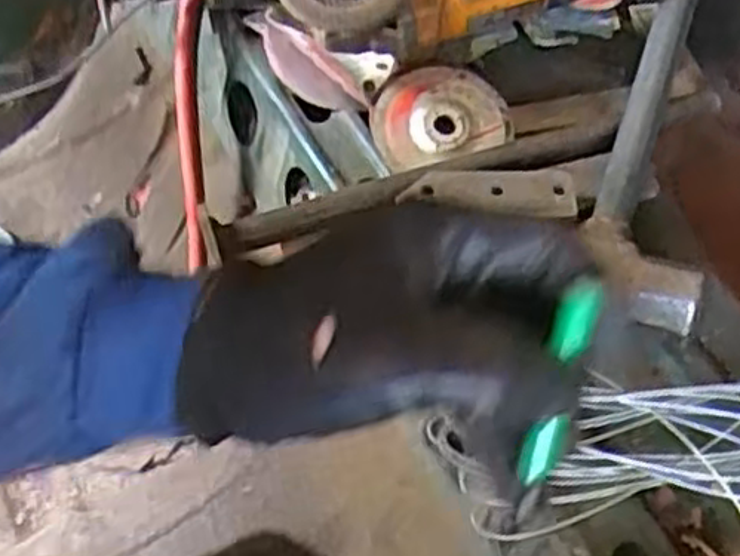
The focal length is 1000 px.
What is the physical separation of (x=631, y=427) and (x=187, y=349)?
1.057ft

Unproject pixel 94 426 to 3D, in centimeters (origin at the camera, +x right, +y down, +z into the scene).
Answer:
(-9.2, 5.0, 34.9)

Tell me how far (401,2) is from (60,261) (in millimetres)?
368

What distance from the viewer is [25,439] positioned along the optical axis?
0.349 metres

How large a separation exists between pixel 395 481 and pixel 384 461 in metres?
0.015

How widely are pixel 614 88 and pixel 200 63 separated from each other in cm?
33.5

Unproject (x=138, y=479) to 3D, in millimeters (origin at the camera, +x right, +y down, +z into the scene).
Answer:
(-186, 163, 836)

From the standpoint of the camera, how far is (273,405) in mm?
326

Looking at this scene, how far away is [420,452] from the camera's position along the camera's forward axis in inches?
25.95

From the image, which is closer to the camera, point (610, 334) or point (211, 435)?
point (211, 435)

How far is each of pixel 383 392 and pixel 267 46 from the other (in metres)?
0.493

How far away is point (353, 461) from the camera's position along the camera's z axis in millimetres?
697

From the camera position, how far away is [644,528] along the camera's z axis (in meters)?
0.545

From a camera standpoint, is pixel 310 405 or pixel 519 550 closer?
pixel 310 405

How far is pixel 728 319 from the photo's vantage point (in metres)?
0.613

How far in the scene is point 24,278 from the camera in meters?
0.335

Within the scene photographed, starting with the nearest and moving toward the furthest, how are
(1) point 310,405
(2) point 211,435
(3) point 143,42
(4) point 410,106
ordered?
(1) point 310,405 < (2) point 211,435 < (4) point 410,106 < (3) point 143,42

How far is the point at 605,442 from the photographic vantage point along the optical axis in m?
0.570

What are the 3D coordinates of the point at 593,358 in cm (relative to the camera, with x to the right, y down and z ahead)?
(13.5, 4.8, 59.4)

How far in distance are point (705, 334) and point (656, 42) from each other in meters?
0.209

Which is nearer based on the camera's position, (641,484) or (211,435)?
(211,435)

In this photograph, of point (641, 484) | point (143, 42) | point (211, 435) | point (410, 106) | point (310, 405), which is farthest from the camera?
point (143, 42)

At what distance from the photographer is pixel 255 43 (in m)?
0.774
